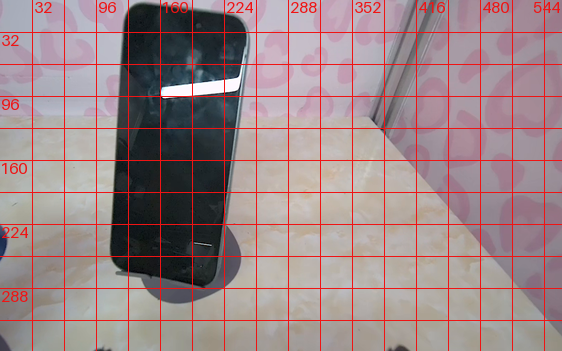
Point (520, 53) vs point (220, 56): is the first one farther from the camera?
Yes

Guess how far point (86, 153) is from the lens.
About 30.7 cm

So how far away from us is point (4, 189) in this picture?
About 24.6 cm

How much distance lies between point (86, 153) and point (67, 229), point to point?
About 11.5 cm

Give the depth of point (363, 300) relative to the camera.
About 21.8 cm

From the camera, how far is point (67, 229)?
About 22.3 cm

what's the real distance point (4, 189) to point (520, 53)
About 53.2 cm

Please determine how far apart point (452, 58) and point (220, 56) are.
About 35.8 cm

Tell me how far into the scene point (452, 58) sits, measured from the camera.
About 40.2 cm

